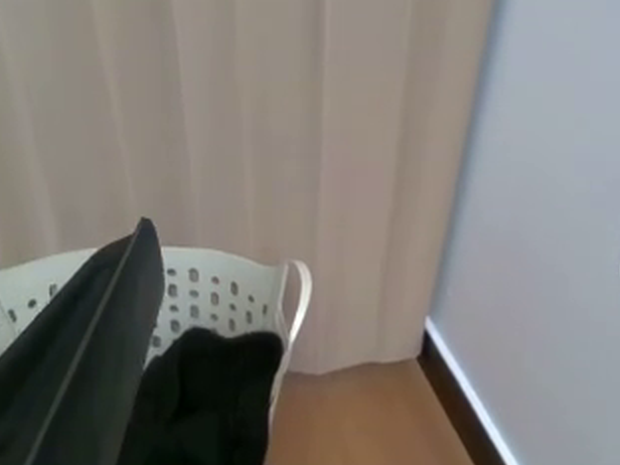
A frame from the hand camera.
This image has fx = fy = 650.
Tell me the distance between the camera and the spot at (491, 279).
37.2 inches

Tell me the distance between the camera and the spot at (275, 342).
28.1 inches

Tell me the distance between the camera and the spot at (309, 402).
44.5 inches

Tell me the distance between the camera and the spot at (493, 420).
38.4 inches

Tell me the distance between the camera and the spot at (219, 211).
37.1 inches

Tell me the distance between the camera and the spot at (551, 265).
31.5 inches

